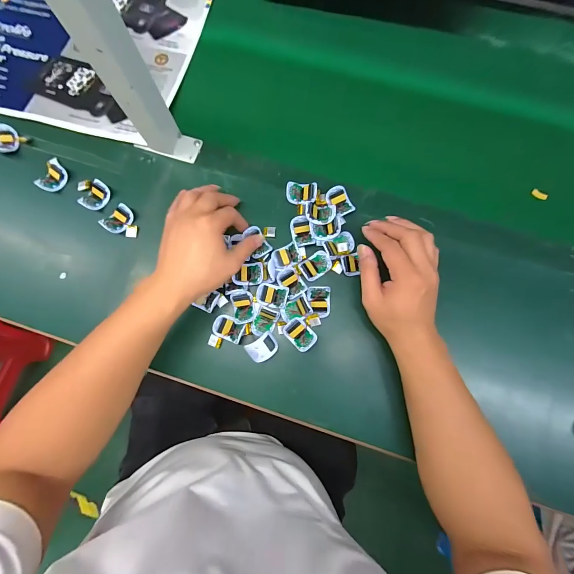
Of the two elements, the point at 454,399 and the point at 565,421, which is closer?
the point at 454,399

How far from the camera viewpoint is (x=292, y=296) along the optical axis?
41.8cm

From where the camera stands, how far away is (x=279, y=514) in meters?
0.301

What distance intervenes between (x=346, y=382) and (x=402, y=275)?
0.681 feet

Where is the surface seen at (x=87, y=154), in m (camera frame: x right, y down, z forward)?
(-0.305, -0.203, 0.480)

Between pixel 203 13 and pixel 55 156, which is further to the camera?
pixel 203 13

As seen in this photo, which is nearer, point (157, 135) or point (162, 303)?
point (162, 303)

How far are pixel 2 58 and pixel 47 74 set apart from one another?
0.097 metres

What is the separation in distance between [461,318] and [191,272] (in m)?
0.425

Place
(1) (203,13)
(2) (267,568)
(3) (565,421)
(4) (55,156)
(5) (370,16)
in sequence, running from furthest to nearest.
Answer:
(5) (370,16) > (1) (203,13) > (4) (55,156) > (3) (565,421) > (2) (267,568)

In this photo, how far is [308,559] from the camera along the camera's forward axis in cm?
25.0

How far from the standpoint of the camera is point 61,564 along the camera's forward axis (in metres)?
0.213

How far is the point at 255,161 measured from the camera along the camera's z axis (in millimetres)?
466

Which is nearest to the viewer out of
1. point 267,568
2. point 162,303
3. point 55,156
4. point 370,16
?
point 267,568

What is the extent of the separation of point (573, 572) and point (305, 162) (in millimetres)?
896

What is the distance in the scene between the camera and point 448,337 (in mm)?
523

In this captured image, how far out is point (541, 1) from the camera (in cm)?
52.5

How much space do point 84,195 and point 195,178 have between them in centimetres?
16.2

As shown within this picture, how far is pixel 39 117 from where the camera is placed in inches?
19.17

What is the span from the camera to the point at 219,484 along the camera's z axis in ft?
1.048

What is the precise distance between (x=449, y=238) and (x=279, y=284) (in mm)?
321

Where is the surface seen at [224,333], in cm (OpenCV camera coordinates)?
(-8.4, 6.3, 42.1)

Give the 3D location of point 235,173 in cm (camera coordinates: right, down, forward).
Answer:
(-7.7, -16.8, 46.4)
